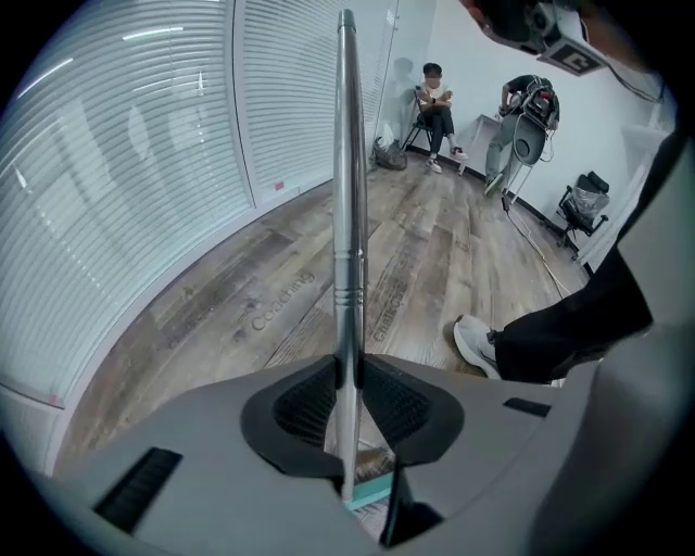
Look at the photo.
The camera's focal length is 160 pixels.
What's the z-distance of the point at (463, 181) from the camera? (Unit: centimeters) The camera is 124.2 centimeters from the point at (463, 181).
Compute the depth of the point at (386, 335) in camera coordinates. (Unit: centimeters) Depth: 33.2 centimeters.
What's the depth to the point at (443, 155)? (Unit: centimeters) 165.1 centimeters from the camera.
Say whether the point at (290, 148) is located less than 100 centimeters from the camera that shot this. yes
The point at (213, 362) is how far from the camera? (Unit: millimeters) About 249 millimeters from the camera.
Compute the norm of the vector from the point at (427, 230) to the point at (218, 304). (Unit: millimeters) It's about 711 millimeters.
